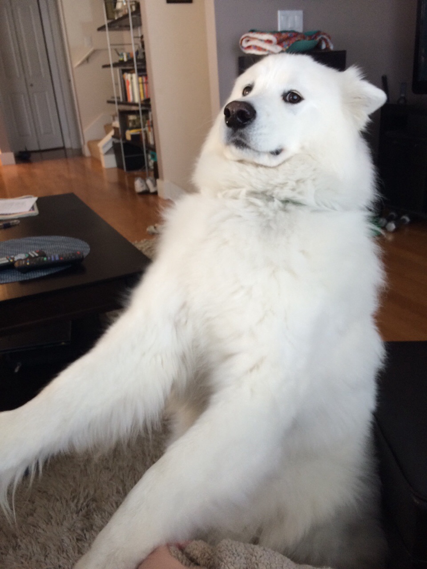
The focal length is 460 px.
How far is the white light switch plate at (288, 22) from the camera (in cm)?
315.8
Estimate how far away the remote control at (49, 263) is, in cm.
139.0
